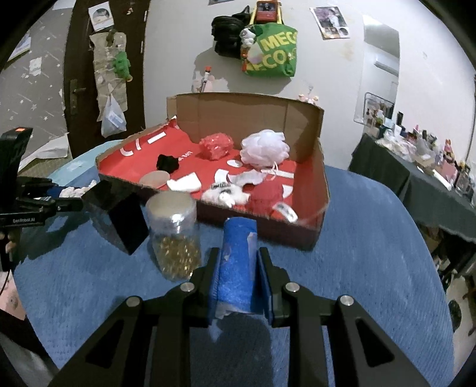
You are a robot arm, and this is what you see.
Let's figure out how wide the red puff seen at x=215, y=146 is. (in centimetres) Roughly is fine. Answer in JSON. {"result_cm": 7}
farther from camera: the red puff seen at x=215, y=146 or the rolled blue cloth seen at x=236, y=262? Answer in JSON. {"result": "red puff"}
